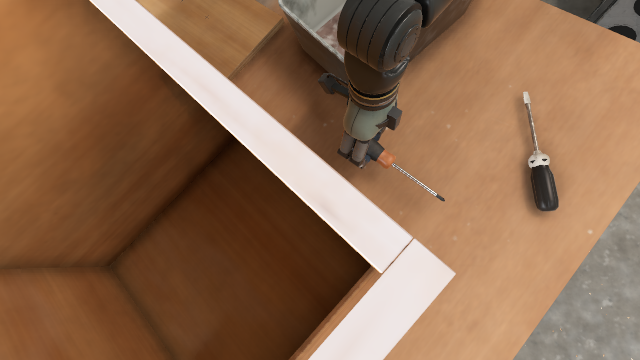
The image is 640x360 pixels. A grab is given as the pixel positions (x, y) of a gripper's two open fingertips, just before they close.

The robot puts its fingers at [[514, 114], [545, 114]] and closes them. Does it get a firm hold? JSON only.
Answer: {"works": false, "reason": "off_balance"}

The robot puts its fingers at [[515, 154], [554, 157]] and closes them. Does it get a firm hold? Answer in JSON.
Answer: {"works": true}

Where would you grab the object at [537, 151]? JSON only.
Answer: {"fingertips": [[518, 163], [552, 164]]}

